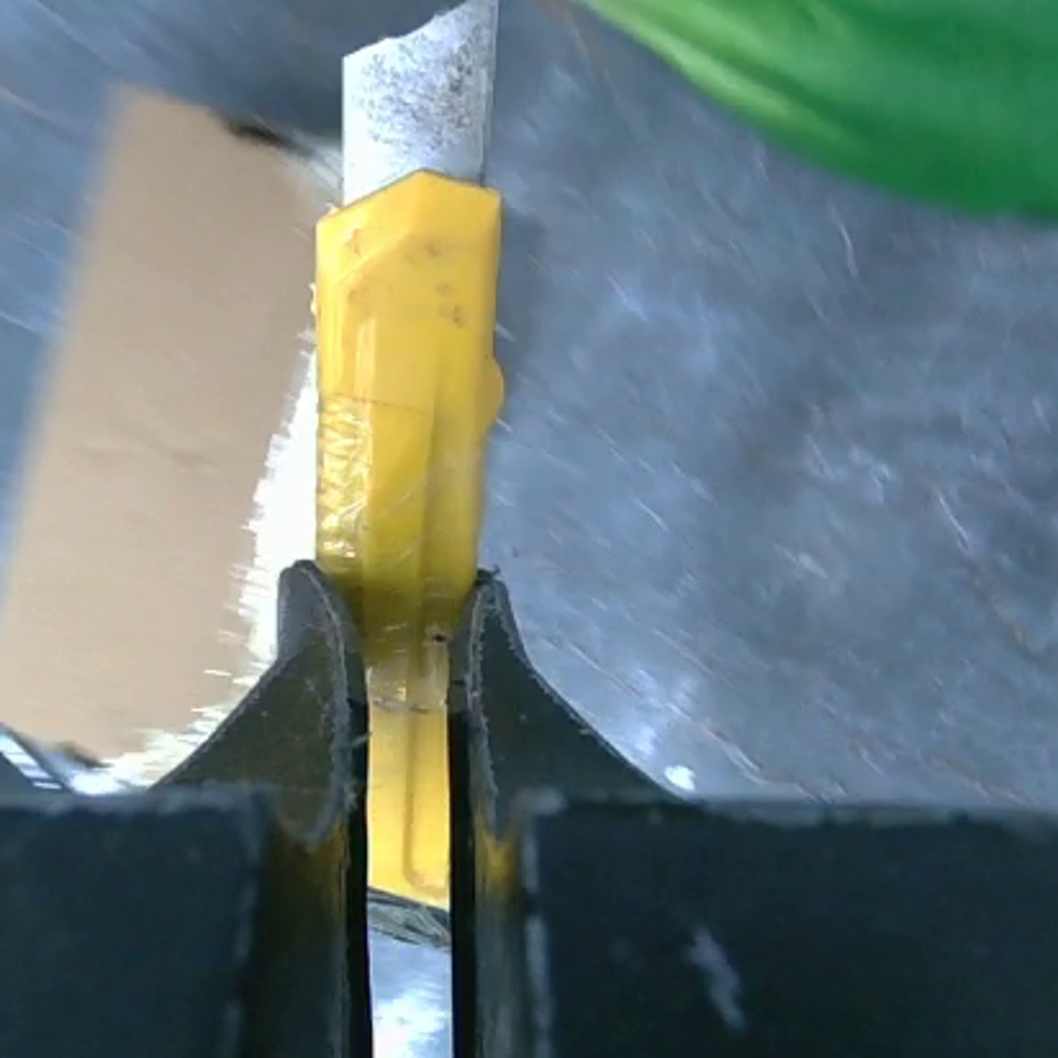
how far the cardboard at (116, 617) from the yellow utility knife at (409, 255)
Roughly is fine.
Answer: 0.18 m
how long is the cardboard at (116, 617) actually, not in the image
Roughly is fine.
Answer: 0.17 m
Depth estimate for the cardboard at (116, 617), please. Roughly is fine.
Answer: 0.27 m
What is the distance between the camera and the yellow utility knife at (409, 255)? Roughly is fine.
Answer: 0.12 m
